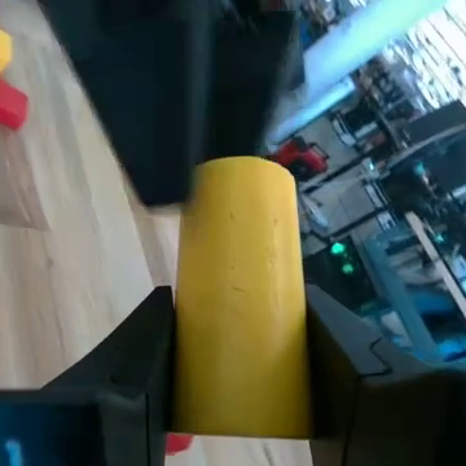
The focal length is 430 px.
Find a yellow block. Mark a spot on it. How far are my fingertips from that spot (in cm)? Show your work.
Where the fingertips would meet: pixel (221, 309), depth: about 10.9 cm
Yellow block: pixel (242, 377), depth: about 7.8 cm
Ahead = object depth - fingertip depth = 7.8 - 10.9 = -3.1 cm
Right of the fingertips: about 0.1 cm
Down from the fingertips: about 0.7 cm
Straight-line distance = sqrt(ahead^2 + right^2 + down^2) = sqrt((-3.1)^2 + 0.1^2 + 0.7^2) = 3.2 cm
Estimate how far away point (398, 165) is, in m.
3.158
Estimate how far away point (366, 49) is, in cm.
414.1
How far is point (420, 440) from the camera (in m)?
0.044
